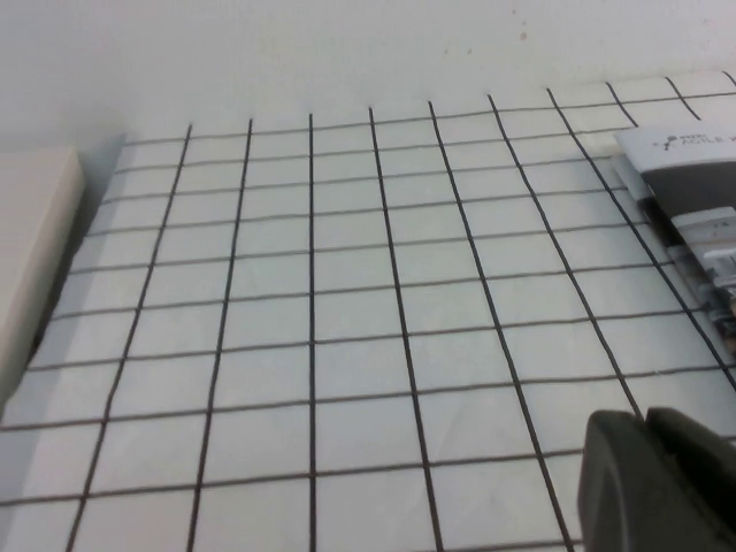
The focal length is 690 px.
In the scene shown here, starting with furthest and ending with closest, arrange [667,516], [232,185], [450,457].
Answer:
[232,185]
[450,457]
[667,516]

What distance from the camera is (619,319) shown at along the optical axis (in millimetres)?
389

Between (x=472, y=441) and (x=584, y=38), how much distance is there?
370mm

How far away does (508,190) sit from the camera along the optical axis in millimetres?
491

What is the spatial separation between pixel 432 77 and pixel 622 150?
0.521ft

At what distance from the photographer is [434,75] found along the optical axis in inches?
22.19

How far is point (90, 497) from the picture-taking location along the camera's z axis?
0.317 meters

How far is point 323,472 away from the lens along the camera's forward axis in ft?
1.052

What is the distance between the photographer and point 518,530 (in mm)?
293

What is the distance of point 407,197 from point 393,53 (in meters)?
0.134

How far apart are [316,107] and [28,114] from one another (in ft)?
0.751

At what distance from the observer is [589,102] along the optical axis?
575mm

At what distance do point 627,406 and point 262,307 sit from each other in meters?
0.205

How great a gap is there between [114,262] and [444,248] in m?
0.212

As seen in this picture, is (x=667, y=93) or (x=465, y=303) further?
(x=667, y=93)

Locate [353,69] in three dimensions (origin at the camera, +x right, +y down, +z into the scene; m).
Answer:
(-0.008, -0.172, 0.556)

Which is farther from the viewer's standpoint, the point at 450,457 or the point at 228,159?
the point at 228,159

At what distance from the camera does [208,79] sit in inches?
21.70

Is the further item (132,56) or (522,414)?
(132,56)

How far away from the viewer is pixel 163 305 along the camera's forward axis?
41.5 centimetres

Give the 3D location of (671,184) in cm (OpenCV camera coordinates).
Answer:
(19.7, -6.5, 44.9)

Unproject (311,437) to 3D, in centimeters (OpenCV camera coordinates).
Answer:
(-2.5, 7.4, 33.6)

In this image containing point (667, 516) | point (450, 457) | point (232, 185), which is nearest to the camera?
point (667, 516)
